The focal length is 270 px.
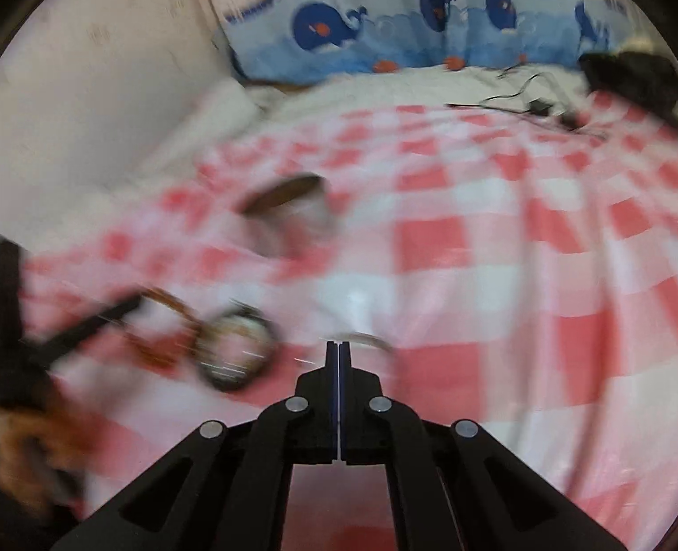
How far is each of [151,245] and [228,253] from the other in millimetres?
178

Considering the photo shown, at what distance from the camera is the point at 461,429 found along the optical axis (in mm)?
64

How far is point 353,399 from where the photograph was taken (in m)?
0.084

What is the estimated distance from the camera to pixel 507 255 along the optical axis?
0.172 meters

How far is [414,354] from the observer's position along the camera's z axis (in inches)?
6.13

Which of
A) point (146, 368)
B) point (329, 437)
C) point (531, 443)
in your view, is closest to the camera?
point (329, 437)

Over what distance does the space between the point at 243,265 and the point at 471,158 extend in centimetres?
28.4

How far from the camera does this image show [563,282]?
13.3 cm

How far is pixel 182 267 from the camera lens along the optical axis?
28.3 centimetres

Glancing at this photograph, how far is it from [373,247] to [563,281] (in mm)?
150

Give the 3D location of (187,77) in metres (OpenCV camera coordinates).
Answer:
(-0.608, -0.808, 0.754)

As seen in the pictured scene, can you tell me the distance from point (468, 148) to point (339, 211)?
0.194 metres

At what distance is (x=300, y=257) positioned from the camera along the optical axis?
0.259 m

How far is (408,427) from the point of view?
0.066 metres

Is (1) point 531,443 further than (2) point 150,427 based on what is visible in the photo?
No

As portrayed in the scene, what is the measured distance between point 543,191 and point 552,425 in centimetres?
20.1

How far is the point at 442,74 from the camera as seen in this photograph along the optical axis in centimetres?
63.2

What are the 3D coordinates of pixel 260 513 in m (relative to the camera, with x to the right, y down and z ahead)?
(-0.016, 0.049, 0.038)

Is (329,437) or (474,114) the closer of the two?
(329,437)

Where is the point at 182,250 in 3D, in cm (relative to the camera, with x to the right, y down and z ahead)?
(-19.7, -3.2, 30.4)

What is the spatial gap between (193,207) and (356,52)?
2.888ft

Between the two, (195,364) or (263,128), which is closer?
(195,364)

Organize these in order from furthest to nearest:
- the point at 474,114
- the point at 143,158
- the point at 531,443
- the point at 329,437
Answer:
the point at 143,158 > the point at 474,114 > the point at 531,443 > the point at 329,437
